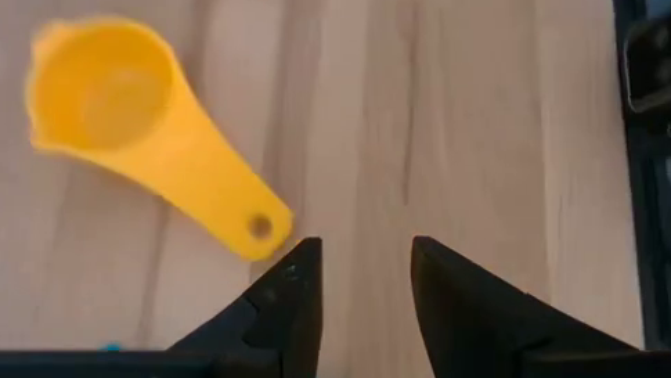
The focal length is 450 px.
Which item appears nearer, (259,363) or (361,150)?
(259,363)

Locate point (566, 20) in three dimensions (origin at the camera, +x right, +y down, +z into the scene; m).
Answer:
(0.132, -0.097, 0.257)

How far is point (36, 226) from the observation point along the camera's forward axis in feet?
0.678

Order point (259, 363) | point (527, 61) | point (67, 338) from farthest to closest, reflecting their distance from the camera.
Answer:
point (527, 61) > point (67, 338) > point (259, 363)

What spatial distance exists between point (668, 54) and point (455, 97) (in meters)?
0.103

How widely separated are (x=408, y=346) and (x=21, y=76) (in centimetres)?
23.6

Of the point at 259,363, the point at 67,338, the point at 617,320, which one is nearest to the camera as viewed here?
the point at 259,363

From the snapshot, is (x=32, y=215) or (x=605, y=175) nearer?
(x=32, y=215)

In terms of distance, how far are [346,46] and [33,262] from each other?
0.617ft

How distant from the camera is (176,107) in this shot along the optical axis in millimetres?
190

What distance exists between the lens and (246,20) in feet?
0.791

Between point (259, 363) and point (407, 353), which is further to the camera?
point (407, 353)

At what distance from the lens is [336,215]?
22.0 centimetres

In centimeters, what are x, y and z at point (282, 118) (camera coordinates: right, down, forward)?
(-2.7, -3.6, 22.9)

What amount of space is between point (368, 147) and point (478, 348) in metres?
0.165

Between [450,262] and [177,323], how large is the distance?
0.508ft

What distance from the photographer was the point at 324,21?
0.803 feet

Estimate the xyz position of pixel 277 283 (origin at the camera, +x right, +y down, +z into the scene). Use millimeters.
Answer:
(-10, 16, 78)

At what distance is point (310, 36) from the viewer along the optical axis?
242 millimetres

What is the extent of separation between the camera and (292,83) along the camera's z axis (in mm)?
234

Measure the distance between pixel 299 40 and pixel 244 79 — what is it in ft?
0.122

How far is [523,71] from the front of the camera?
0.812 feet

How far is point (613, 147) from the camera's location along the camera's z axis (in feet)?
0.792
